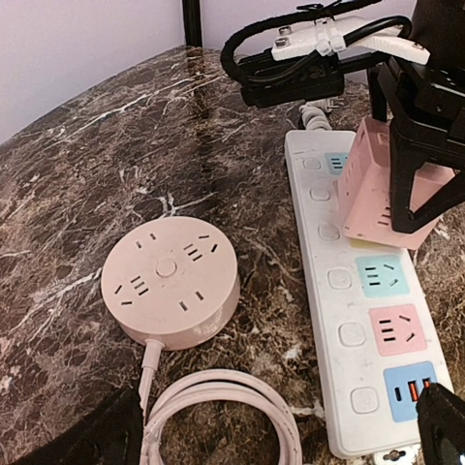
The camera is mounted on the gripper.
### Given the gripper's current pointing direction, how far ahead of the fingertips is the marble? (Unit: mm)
327

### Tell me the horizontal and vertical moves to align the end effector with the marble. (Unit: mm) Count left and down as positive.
(+142, -37)

